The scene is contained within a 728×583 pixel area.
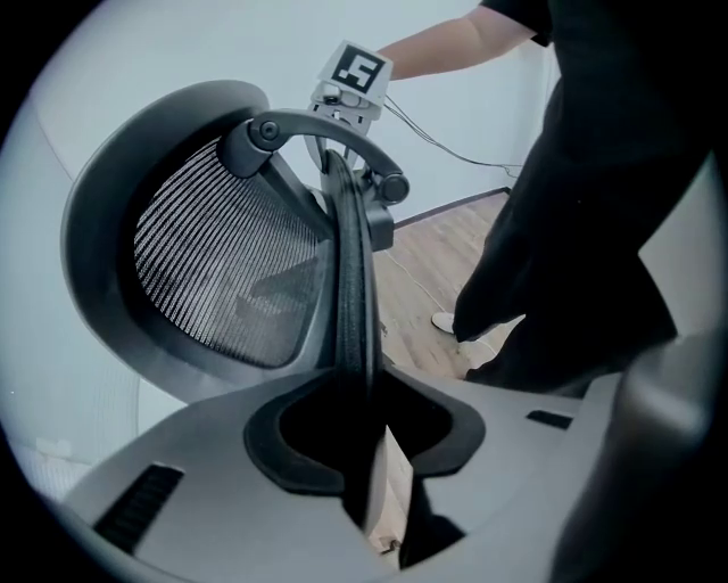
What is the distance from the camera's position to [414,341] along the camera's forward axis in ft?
3.572

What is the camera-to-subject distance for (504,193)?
168.0 cm

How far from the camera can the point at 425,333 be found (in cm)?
109.9

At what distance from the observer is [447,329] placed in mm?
1068

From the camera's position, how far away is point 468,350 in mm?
960

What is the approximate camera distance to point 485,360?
89.3 cm

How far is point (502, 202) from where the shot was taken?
165.4 centimetres

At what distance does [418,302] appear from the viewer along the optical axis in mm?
1244
